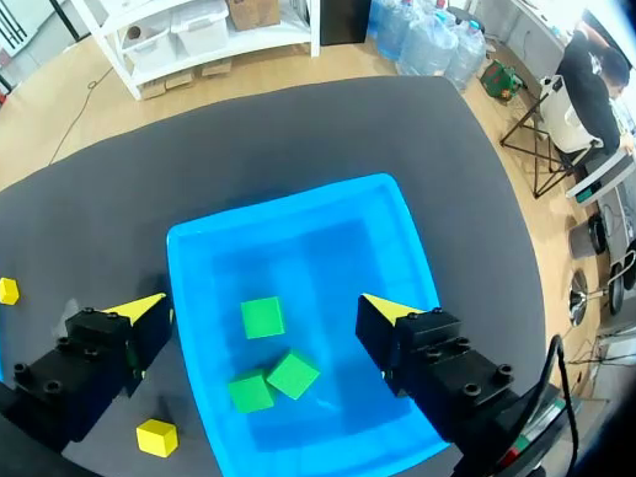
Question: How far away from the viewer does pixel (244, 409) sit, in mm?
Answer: 167 millimeters

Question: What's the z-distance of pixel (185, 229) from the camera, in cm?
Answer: 16.0 centimeters

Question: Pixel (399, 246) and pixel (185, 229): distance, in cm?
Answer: 15.3 centimeters

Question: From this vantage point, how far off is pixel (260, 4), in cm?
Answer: 92.9 centimeters

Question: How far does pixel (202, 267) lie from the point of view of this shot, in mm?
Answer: 208 millimeters

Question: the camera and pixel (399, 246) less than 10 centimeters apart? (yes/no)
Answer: No

